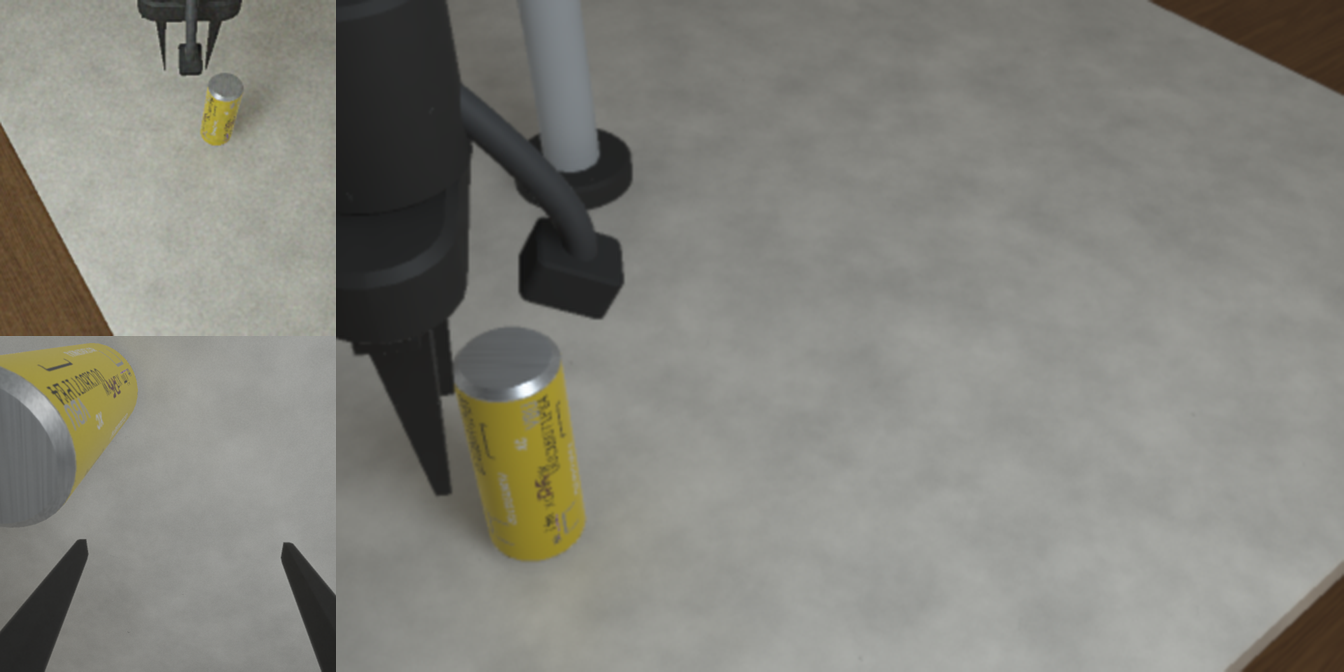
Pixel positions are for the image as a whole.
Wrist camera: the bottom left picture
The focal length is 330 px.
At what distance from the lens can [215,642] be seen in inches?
12.57

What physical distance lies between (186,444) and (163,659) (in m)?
0.23

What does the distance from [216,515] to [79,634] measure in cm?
18.7

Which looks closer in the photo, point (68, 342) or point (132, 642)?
point (68, 342)

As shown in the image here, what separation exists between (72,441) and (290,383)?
0.16 meters

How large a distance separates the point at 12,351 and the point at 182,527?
167 mm

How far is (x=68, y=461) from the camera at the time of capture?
0.10 meters

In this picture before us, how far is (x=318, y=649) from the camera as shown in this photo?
0.07 metres

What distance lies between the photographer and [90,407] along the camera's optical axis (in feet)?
0.39

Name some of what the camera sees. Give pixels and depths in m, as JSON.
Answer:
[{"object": "can", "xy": [29, 428], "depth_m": 0.093}]

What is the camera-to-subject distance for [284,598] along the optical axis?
0.29m

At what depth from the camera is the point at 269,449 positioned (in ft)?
0.75

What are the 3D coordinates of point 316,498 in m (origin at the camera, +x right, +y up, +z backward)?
(0.107, 0.004, -0.242)

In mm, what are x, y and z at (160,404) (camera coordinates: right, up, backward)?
(-5, 65, -219)

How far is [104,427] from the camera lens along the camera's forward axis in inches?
5.26

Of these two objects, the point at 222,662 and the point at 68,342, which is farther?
the point at 222,662

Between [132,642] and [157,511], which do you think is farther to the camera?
[132,642]

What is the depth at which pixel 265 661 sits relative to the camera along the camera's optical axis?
0.33m
